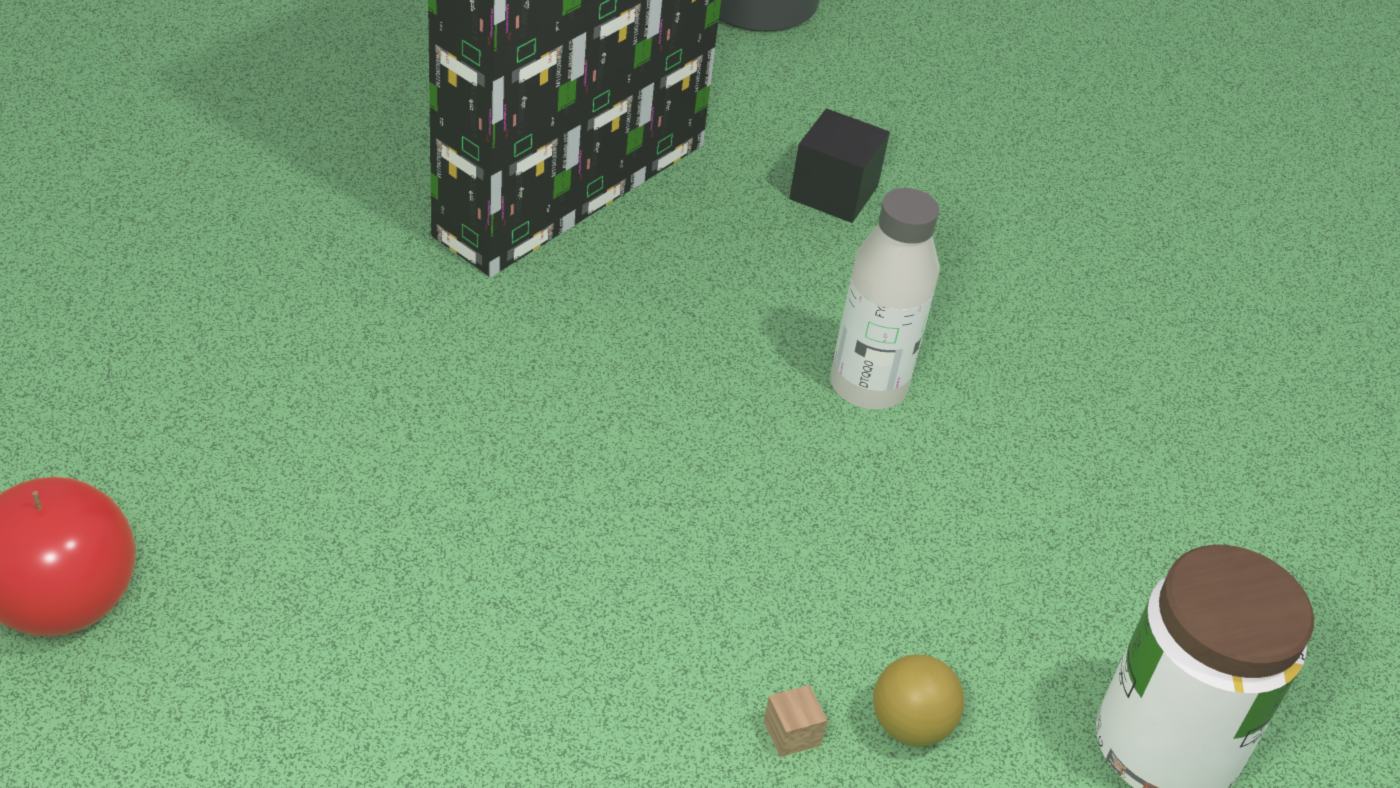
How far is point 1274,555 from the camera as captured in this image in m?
0.939

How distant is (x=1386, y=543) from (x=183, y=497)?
64.2cm

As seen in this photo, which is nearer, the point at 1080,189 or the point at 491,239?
the point at 491,239

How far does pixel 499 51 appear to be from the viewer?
0.922 metres

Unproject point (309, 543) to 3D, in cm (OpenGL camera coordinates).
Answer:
(-19.7, -7.5, -88.0)

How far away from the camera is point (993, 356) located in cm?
102.8

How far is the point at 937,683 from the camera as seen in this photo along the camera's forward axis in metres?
0.806

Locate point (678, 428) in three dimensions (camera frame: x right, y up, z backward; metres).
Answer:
(-0.012, -0.019, -0.961)

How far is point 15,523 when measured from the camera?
786 millimetres

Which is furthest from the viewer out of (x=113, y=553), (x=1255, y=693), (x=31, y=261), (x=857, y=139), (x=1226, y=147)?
(x=1226, y=147)

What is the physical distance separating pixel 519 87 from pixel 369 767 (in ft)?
1.234

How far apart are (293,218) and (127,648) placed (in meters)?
0.321

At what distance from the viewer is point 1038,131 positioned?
119.1 centimetres

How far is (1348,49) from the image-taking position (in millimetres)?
1303

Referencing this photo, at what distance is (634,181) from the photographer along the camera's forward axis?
1.099 m

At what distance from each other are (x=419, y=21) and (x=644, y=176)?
225 millimetres

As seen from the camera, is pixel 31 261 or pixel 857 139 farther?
pixel 857 139

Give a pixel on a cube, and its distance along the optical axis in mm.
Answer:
(838, 165), 1078 mm
